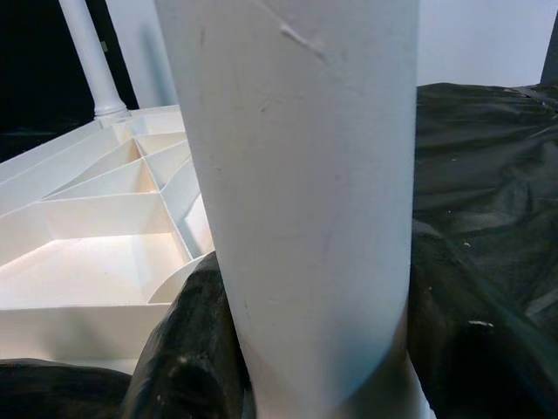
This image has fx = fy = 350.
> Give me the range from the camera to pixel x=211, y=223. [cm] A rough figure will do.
It's about 6 centimeters away.
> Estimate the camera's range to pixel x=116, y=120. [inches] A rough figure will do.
That's 21 inches.
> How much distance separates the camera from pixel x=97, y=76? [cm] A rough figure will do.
Estimated at 55 centimeters.
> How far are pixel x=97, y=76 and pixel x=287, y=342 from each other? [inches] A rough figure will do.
They're about 24 inches apart.
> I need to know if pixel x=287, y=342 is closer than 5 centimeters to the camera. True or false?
false
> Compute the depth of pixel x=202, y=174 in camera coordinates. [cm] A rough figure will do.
It's 6 centimeters away.
